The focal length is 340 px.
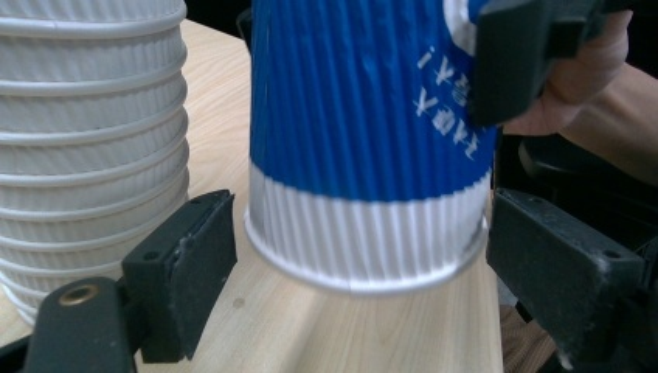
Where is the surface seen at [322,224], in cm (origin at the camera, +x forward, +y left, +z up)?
(7.8, 0.1, -0.9)

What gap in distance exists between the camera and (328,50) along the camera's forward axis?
6.4cm

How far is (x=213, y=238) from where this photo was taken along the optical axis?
0.263 feet

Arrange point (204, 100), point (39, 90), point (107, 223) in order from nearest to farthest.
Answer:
point (39, 90)
point (107, 223)
point (204, 100)

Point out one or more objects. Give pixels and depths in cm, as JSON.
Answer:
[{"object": "cup", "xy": [365, 117], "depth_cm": 6.7}]

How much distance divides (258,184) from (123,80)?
50 mm

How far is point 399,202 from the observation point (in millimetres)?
74

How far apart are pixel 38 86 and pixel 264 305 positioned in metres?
0.14

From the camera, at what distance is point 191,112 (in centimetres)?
32.4

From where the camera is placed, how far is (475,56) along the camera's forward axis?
60 millimetres

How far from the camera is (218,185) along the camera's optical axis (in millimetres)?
253

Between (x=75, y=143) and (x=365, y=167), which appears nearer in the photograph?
(x=365, y=167)

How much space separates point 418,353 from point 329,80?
17.3 centimetres

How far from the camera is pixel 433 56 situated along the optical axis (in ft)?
0.20

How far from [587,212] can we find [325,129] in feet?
1.25

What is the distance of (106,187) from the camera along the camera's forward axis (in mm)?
109

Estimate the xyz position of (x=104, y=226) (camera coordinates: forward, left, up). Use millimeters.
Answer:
(117, 78, -14)

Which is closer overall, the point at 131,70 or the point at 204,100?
the point at 131,70
